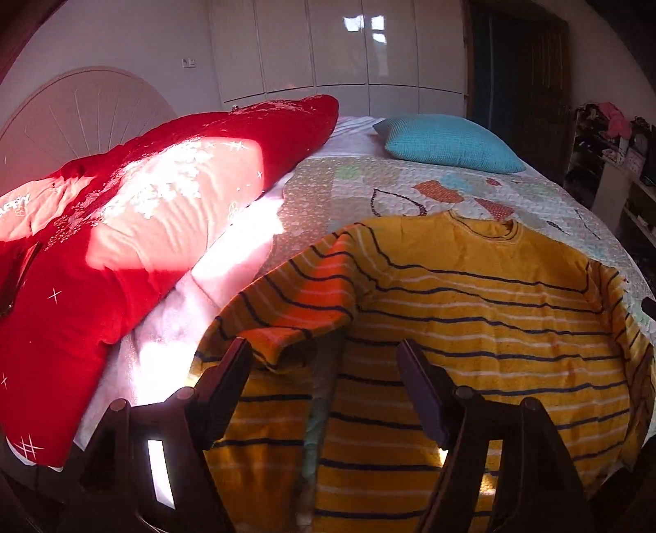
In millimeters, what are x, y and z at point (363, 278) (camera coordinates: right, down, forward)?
(43, 5, 287)

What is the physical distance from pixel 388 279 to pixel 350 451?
19.3 centimetres

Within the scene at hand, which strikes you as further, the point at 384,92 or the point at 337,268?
the point at 384,92

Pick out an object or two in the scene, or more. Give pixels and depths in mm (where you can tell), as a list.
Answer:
- round headboard (82, 110)
- quilted bedspread (369, 184): 501 mm
- large red pillow (135, 229): 244 mm
- yellow sweater (472, 312): 238 mm

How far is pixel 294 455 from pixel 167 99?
1835 millimetres

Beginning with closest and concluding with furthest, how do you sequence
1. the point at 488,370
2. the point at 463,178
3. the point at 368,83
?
the point at 488,370 → the point at 463,178 → the point at 368,83

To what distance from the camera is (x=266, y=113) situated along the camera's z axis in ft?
1.765

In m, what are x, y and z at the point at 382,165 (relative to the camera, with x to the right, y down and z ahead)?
(0.139, -0.265, 0.563)

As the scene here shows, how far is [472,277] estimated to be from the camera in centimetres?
28.4

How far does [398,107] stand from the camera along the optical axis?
167.8 cm

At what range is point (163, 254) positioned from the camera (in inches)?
10.72

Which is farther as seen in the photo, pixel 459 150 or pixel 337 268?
pixel 459 150

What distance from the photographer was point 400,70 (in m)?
1.445

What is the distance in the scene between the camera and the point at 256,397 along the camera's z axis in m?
0.185

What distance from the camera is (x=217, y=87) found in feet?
5.306

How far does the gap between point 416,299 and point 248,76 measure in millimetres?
2269

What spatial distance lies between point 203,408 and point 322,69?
221.6 cm

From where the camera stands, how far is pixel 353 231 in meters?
0.328
